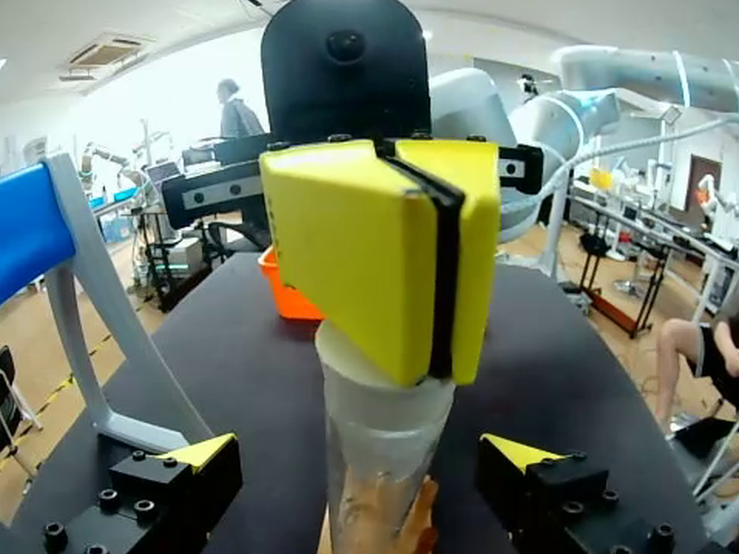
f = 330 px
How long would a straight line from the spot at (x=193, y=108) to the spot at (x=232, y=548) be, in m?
6.012 meters
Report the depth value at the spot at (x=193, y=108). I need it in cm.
444.9 centimeters
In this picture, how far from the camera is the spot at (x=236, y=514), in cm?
18.9 centimeters
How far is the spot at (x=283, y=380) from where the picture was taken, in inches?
13.4 inches
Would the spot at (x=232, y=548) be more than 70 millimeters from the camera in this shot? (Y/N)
Y
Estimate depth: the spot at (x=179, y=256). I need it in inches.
87.7 inches
